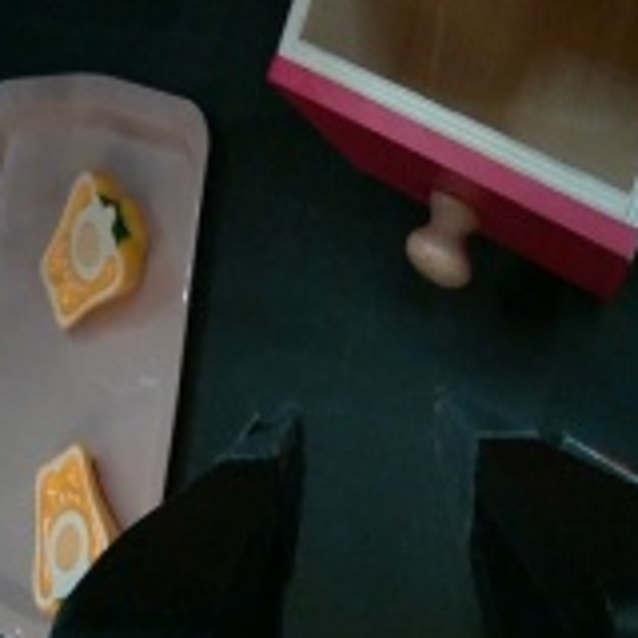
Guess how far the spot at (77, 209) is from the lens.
31.1 cm
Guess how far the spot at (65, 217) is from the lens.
31.5 cm
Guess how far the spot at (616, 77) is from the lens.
24.0 cm
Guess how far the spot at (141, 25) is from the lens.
33.9 cm
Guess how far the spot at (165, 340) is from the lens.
31.2 cm
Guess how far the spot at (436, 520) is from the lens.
25.9 cm
